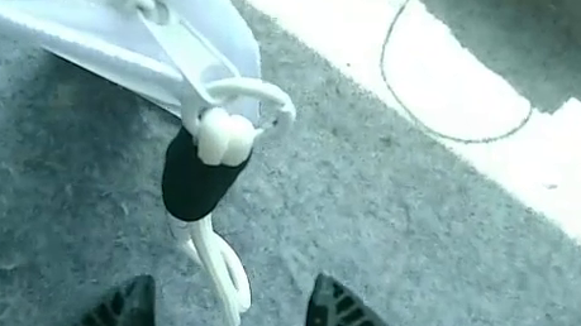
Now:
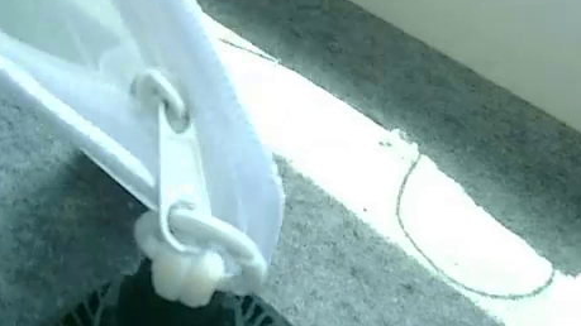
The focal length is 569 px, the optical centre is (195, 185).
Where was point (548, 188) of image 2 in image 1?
[540, 20]
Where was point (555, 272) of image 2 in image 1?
[532, 110]
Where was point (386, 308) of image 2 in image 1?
[364, 163]
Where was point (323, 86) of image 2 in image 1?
out of view
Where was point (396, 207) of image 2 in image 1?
[380, 58]
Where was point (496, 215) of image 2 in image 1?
[481, 55]
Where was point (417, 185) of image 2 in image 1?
[403, 31]
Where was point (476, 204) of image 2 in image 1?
[462, 45]
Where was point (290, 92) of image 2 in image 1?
out of view
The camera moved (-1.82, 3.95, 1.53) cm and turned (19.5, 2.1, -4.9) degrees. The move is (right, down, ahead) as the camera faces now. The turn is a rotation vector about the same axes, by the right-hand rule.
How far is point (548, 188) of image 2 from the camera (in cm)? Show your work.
Match in image 1: (540, 20)
Lens distortion: small
Without the rotation = (540, 20) rotated by (-19.5, -2.1, 4.9) degrees = (506, 247)
Disparity in y = 247 - 188 = 59 px
Pixels from centre = 247 - 185 = 62 px
Depth = (focal length * move down - pixels from centre * move ahead) / disparity = (569 * 3.95 - 62 * 1.53) / 59 = (2247.55 - 94.86) / 59 = 2152.69 / 59 = 36.5 cm
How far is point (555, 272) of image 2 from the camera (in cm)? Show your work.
Match in image 1: (532, 110)
Lens distortion: small
Without the rotation = (532, 110) rotated by (-19.5, -2.1, 4.9) degrees = (508, 334)
Disparity in y = 334 - 272 = 62 px
Pixels from centre = 334 - 185 = 149 px
Depth = (focal length * move down - pixels from centre * move ahead) / disparity = (569 * 3.95 - 149 * 1.53) / 62 = (2247.55 - 227.97) / 62 = 2019.58 / 62 = 32.6 cm
